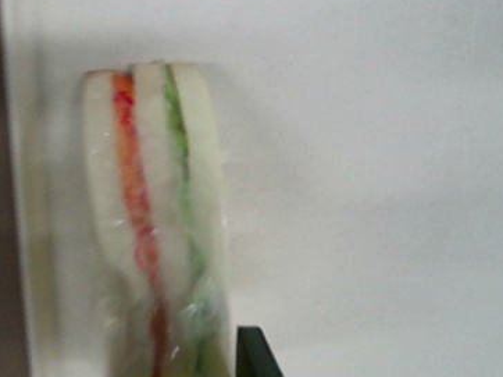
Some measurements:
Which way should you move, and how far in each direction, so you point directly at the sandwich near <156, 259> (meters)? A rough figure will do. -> right: 0.00 m, up: 0.01 m
